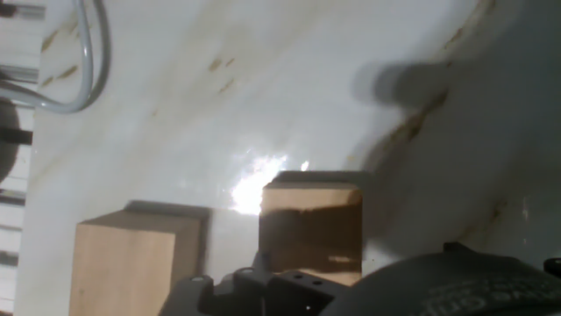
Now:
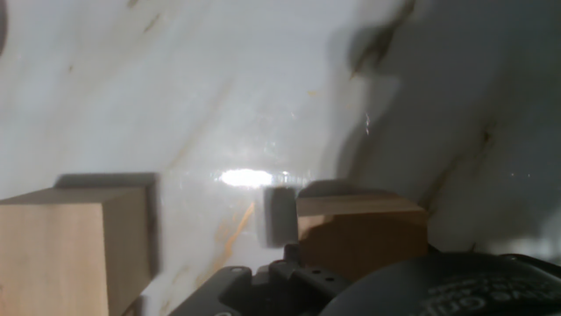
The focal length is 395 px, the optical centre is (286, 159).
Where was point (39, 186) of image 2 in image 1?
[113, 207]
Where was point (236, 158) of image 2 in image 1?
hidden
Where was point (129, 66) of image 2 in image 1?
[202, 117]
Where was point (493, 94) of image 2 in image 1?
[504, 177]
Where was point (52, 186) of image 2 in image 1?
[123, 209]
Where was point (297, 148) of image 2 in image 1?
hidden
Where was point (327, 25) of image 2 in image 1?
[369, 104]
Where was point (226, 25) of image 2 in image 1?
[286, 94]
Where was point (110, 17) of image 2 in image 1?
[192, 76]
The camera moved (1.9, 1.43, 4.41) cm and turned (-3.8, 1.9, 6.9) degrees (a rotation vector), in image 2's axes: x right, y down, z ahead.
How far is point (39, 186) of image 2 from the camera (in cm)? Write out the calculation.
Same point in image 1: (113, 207)
Lens distortion: small
Corrected for the turn = (113, 207) rotated by (3.8, -1.9, -6.9) degrees = (104, 202)
Shift in x = 104 − 39 = 65 px
Pixels from centre = 104 − 286 = -182 px
Depth = (focal length × move right − pixels from centre × move ahead) / shift = (395 × 1.9 − (-182) × 4.41) / 65 = (750.5 − (-802.62)) / 65 = 1553.12 / 65 = 23.9 cm
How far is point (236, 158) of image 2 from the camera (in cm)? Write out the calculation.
Same point in image 1: hidden, so can't triangulate
Depth by eye ≈ 23.8 cm
